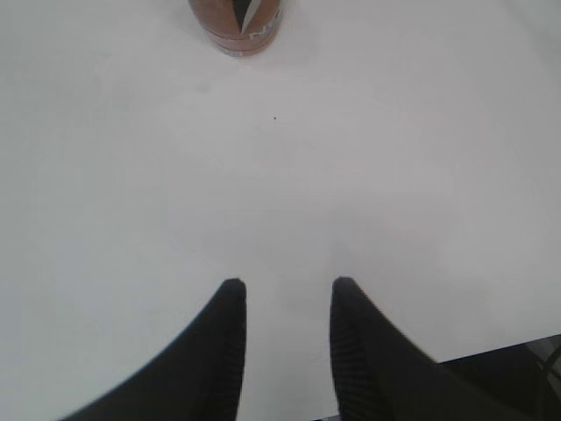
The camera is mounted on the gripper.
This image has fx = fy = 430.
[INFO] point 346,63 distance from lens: 33.6 centimetres
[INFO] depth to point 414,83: 33.9 centimetres
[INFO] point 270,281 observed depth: 35.9 centimetres
